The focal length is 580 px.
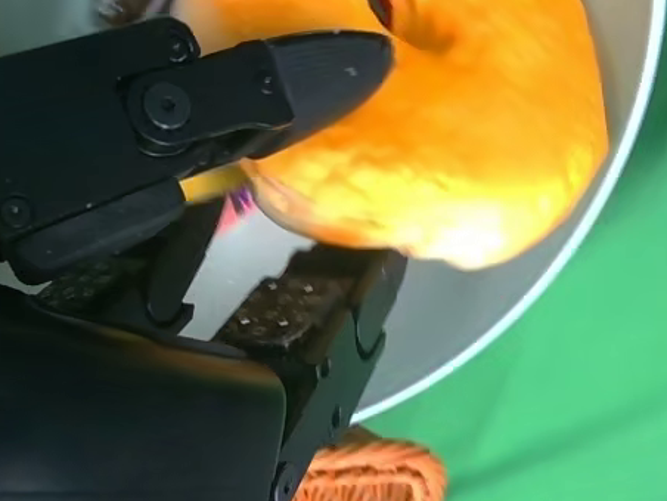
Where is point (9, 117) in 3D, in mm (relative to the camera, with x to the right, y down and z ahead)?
(-39, -16, 67)

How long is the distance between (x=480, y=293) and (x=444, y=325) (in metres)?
0.017

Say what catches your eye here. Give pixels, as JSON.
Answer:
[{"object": "bowl", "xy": [580, 232]}, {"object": "bread", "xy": [464, 84]}]

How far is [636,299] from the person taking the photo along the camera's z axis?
34.4 cm

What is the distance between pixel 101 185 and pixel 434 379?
0.152m

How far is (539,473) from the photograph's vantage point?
1.330 feet

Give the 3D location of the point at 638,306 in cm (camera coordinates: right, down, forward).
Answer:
(17.9, 3.3, 34.8)

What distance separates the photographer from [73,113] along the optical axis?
71mm

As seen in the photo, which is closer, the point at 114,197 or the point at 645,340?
the point at 114,197

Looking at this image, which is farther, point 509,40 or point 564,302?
point 564,302

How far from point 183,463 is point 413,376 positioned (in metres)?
0.145

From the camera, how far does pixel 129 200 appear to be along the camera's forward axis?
7.6cm

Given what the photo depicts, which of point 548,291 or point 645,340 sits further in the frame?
point 645,340

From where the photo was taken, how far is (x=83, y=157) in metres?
0.072

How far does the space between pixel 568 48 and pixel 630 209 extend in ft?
0.602

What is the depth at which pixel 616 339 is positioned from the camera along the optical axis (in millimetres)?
357

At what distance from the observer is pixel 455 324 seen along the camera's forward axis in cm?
20.4

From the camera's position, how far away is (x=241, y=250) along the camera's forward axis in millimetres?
235
